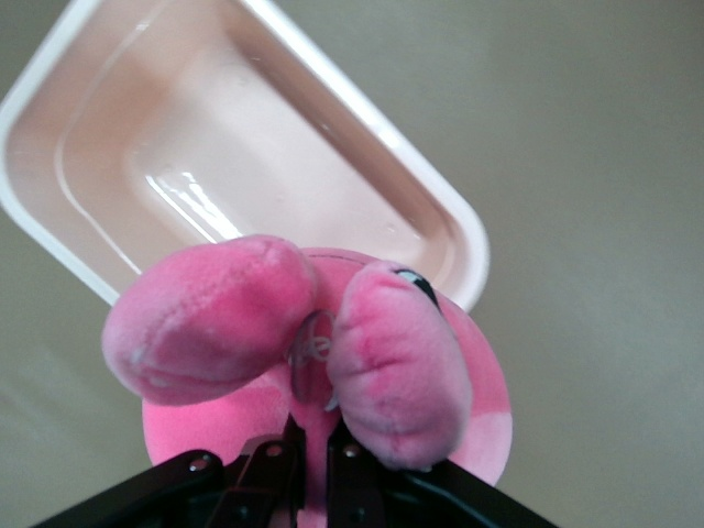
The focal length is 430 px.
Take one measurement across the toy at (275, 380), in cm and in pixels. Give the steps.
True span: about 12.5 cm
Edge pixels: (143, 412), (479, 332)
Apparent span = sqrt((479 - 143)^2 + (412 - 332)^2) = 345 px
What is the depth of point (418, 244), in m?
0.43
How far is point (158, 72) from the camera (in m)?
0.39
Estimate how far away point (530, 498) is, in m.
0.52
